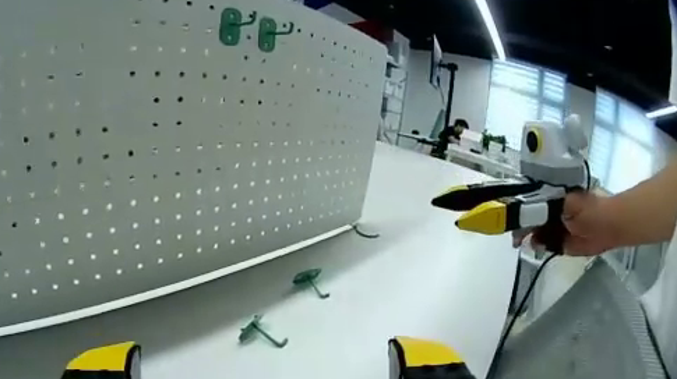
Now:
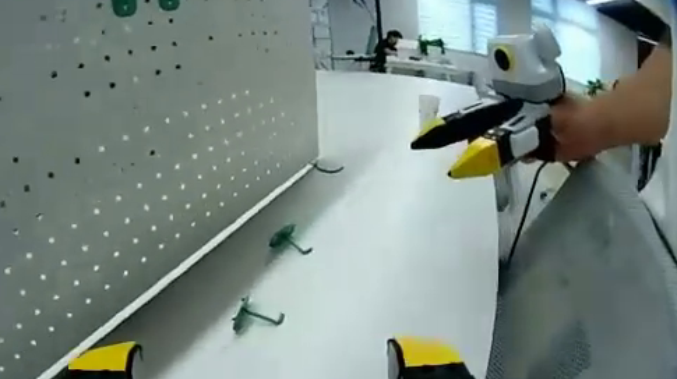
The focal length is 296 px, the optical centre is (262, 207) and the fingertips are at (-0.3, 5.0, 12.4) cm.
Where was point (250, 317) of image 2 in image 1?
[257, 333]
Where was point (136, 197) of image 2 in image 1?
[172, 203]
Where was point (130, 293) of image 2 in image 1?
[139, 285]
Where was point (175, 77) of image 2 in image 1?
[254, 110]
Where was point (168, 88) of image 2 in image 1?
[245, 117]
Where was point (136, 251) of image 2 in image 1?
[156, 251]
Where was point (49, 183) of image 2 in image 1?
[101, 162]
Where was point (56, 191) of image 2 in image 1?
[104, 172]
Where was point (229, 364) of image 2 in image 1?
[230, 368]
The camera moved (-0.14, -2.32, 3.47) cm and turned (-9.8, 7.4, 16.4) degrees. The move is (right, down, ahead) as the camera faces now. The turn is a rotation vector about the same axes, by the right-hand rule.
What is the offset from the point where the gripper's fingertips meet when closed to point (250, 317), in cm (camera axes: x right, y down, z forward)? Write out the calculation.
In image 1: (257, 333)
Lens distortion: too large to triangulate
Estimated depth ≈ 28.4 cm
Right of the camera ≈ -1.2 cm
Down from the camera ≈ 11.1 cm
From the fingertips = (right, down, depth) − fingertips = (-1.2, 11.1, 28.4) − (-0.3, 5.0, 12.4) = (-0.9, 6.1, 16.0) cm
If I closed now, would that point be between the fingertips? no
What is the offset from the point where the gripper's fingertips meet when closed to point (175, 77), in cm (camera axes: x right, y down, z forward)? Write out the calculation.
In image 1: (254, 110)
Lens distortion: too large to triangulate
Estimated depth ≈ 27.2 cm
Right of the camera ≈ -8.9 cm
Down from the camera ≈ -13.3 cm
From the fingertips = (right, down, depth) − fingertips = (-8.9, -13.3, 27.2) − (-0.3, 5.0, 12.4) = (-8.6, -18.3, 14.8) cm
If I closed now, would that point be between the fingertips? no
